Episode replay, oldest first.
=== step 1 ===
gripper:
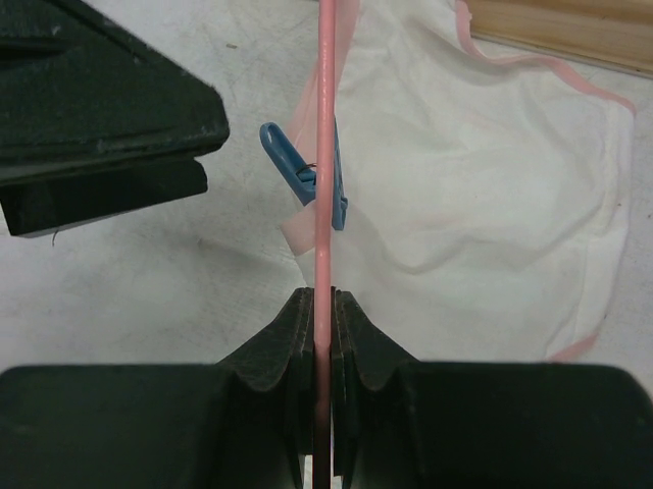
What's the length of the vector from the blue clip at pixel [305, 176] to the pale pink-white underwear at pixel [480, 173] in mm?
approximately 152 mm

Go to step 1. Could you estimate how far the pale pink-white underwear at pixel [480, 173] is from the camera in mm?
approximately 261 mm

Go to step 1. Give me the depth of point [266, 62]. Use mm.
approximately 318 mm

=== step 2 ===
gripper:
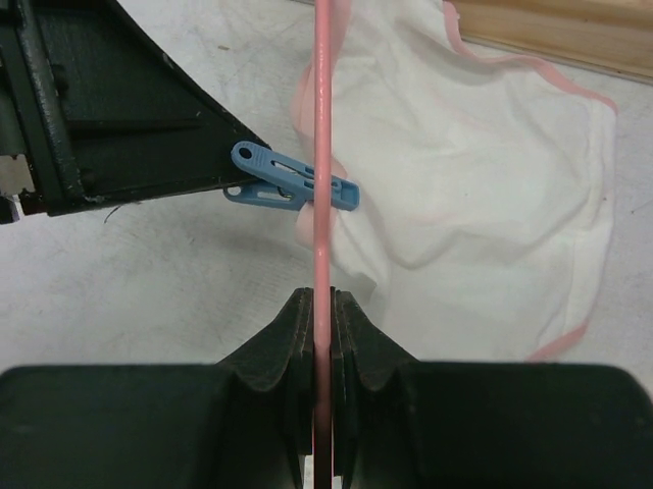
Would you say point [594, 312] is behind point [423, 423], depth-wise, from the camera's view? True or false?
true

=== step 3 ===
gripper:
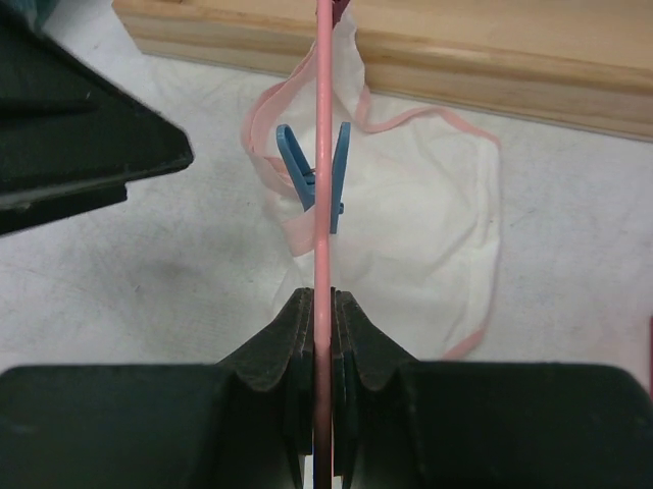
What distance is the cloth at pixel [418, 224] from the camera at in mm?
approximately 298 mm

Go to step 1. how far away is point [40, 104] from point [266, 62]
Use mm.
approximately 270 mm

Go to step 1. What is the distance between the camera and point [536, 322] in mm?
approximately 228 mm

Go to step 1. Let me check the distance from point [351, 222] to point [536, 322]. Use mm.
approximately 124 mm

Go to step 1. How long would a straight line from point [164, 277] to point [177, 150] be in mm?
approximately 204 mm

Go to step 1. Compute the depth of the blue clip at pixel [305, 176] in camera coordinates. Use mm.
approximately 157 mm

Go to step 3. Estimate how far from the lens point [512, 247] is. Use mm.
approximately 285 mm

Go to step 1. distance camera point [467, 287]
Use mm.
approximately 240 mm

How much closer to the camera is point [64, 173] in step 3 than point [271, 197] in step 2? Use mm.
66 mm

